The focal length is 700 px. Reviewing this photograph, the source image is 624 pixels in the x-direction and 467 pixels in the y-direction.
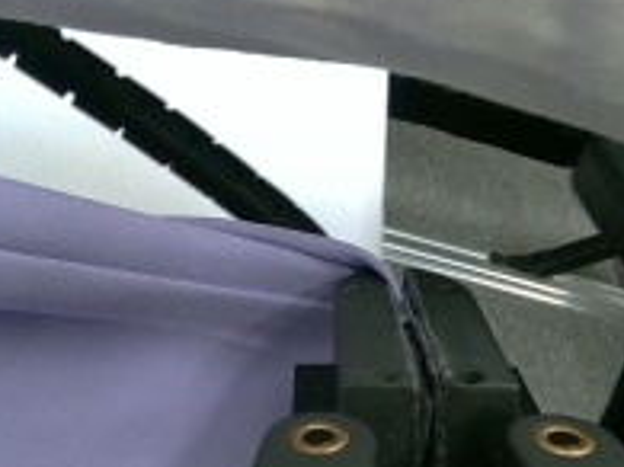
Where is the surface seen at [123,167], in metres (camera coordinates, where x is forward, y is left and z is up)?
(0.217, 0.058, 0.020)

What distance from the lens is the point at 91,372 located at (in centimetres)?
14.6

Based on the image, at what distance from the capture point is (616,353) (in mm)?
1273

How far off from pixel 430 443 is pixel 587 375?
1.25 meters

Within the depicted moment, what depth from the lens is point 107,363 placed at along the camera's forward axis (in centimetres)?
14.9

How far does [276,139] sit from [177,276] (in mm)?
123

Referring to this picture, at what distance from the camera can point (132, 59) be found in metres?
0.26

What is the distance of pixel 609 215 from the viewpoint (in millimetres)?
206

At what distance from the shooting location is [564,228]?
1.49m

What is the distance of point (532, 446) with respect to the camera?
0.07 m

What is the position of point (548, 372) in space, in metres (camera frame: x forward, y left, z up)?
(1.187, -0.415, -0.244)

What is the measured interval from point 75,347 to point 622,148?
16.7cm

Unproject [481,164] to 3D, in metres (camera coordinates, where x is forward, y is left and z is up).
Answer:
(1.574, -0.385, 0.154)

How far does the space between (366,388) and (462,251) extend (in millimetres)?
1266

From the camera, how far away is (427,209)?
1.39 m

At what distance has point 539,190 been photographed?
156.9cm

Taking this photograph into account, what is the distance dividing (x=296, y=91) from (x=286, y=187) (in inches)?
2.39
